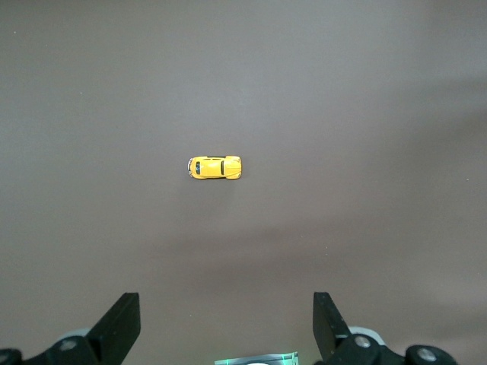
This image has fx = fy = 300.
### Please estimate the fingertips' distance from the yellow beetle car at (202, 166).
17.6 inches

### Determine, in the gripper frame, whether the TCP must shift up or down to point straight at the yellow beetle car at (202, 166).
up

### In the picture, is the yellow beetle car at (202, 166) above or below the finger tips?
above

